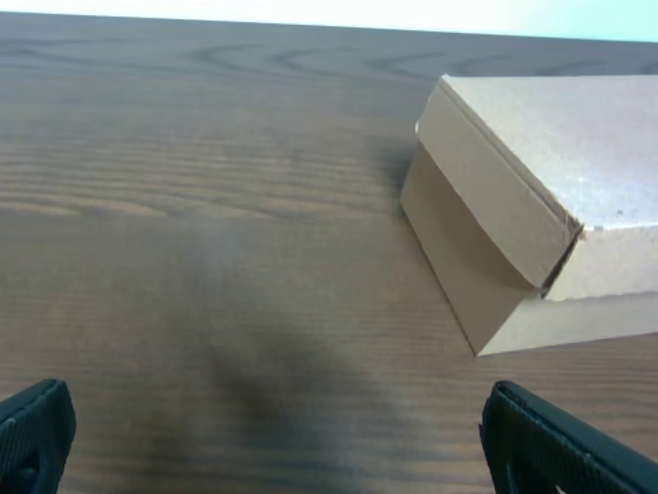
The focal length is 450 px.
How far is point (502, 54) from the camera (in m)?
0.535
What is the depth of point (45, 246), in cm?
29.0
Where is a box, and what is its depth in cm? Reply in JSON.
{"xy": [555, 190], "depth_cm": 19.2}
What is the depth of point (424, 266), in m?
0.299
